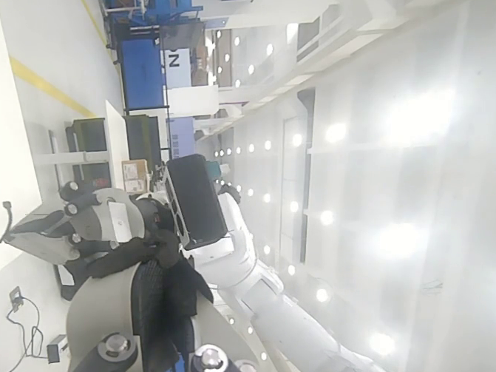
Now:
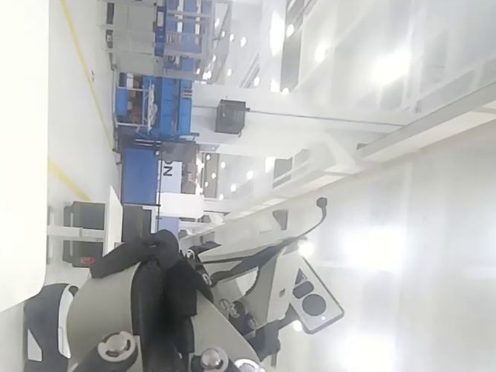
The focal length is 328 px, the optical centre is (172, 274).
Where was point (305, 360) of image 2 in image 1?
[334, 251]
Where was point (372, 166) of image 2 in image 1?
[418, 13]
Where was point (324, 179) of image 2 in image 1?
[358, 41]
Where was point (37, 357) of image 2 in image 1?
[70, 282]
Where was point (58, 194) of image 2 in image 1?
[54, 114]
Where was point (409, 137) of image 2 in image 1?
out of view
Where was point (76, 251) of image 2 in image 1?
[87, 173]
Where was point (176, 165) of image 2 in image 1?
[182, 52]
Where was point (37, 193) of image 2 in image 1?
[15, 144]
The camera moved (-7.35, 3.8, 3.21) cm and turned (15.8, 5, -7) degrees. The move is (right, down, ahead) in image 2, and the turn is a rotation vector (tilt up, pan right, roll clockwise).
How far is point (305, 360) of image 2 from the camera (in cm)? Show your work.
In image 1: (334, 251)
Lens distortion: small
Corrected for the turn = (334, 251) rotated by (-15.8, -5, 7) degrees = (300, 360)
Shift in x = 300 - 305 = -5 px, too small to triangulate
Depth: about 537.2 cm
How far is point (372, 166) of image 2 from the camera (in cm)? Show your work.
In image 1: (418, 13)
Lens distortion: small
Corrected for the turn = (418, 13) rotated by (-15.8, -5, 7) degrees = (365, 169)
Shift in x = 365 - 372 = -7 px, too small to triangulate
Depth: about 502.9 cm
